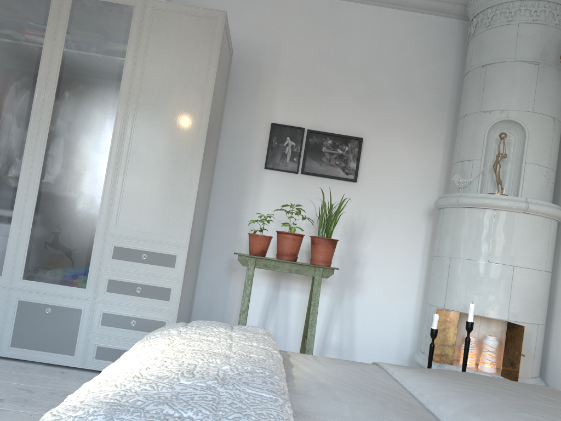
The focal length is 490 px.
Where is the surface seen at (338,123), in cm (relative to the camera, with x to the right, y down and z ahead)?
(43, -71, 360)

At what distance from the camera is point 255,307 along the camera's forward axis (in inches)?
139

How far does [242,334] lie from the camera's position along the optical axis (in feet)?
4.54

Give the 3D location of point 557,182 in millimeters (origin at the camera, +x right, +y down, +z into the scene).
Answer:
(1861, -249, 3258)

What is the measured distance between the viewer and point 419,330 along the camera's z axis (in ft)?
11.6

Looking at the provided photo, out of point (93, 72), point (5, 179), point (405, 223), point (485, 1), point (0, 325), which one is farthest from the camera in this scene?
point (93, 72)

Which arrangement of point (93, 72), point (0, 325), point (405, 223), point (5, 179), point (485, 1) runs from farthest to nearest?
1. point (93, 72)
2. point (5, 179)
3. point (405, 223)
4. point (485, 1)
5. point (0, 325)

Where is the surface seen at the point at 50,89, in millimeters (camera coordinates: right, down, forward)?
(-1329, -748, 2803)

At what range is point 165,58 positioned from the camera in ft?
9.30

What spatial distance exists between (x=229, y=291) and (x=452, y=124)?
207 centimetres

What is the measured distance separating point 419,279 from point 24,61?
5.12m

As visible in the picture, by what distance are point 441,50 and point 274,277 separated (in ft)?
6.92

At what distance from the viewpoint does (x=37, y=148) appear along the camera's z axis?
2.79 m

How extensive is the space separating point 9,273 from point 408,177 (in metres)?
2.69

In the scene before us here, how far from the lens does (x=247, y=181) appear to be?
11.7 ft

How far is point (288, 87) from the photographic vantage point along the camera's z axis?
360 cm

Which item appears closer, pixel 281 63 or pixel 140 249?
pixel 140 249

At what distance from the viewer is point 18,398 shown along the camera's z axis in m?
2.20

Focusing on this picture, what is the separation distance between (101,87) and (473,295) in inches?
186

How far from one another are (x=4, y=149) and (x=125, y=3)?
328 centimetres

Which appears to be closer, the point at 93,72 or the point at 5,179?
the point at 5,179

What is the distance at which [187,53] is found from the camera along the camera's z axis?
2.84 meters

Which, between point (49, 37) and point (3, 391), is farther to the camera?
point (49, 37)
